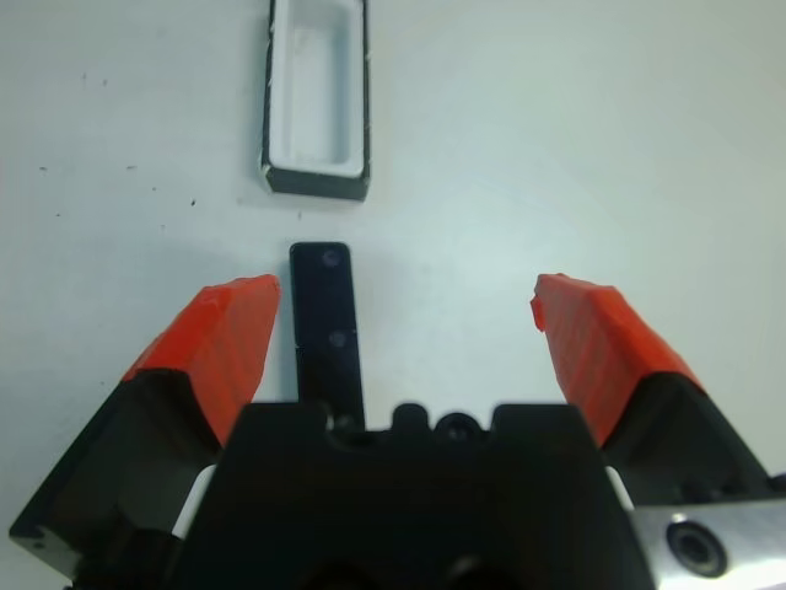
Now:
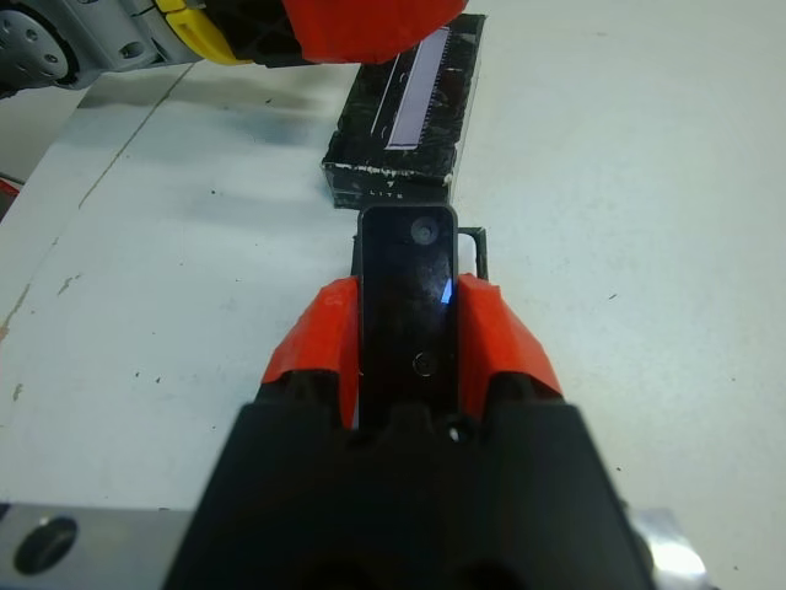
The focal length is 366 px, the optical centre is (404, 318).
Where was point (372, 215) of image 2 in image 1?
moved
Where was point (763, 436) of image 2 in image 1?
[533, 161]
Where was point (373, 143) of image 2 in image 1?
out of view
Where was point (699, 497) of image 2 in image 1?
[493, 187]
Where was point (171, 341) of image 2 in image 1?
[117, 56]
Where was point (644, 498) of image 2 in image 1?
[464, 185]
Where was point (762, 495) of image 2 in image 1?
[526, 189]
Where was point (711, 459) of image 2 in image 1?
[503, 169]
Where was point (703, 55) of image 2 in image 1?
out of view
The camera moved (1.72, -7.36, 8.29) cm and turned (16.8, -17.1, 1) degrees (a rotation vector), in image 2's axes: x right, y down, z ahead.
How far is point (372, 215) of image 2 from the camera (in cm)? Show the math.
Same point in image 1: it moved, so can't triangulate
Depth by eye ≈ 10.9 cm
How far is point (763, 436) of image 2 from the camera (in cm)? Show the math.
Same point in image 1: (533, 161)
Lens distortion: too large to triangulate
Depth by eye ≈ 12.3 cm
